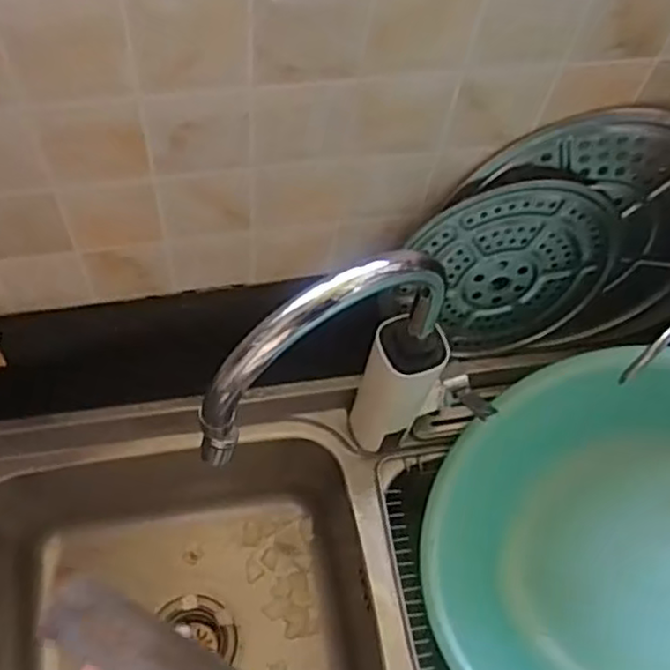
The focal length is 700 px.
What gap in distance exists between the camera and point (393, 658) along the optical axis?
647mm

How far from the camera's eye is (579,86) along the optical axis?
0.56 metres

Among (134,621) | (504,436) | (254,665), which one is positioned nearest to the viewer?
(134,621)

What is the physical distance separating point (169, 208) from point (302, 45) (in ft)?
0.56

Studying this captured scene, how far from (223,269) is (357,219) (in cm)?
13.2

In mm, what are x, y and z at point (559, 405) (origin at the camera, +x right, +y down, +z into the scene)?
(226, 73, 719)

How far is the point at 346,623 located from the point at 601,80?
62.4cm

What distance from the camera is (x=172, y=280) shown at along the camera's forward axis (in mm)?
658

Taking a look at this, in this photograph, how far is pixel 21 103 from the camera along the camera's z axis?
0.47 meters

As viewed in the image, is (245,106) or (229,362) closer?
(229,362)

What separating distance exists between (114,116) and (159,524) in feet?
1.78

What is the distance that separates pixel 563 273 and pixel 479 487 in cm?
23.1

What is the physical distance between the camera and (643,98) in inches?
22.92

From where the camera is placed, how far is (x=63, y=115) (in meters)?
0.48

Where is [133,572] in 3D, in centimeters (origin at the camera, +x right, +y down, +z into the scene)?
(-25.4, 30.0, 84.3)

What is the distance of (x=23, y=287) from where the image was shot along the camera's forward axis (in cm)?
61.7

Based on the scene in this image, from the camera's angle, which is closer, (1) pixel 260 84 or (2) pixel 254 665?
(1) pixel 260 84

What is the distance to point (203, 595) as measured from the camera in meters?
0.85

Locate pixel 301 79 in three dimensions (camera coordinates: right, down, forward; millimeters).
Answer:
(-24, -171, 501)

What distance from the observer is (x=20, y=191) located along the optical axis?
0.53 meters

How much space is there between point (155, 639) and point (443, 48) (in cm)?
42.8

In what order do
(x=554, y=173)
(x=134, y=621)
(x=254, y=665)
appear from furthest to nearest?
1. (x=254, y=665)
2. (x=554, y=173)
3. (x=134, y=621)

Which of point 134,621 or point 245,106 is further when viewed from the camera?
point 245,106
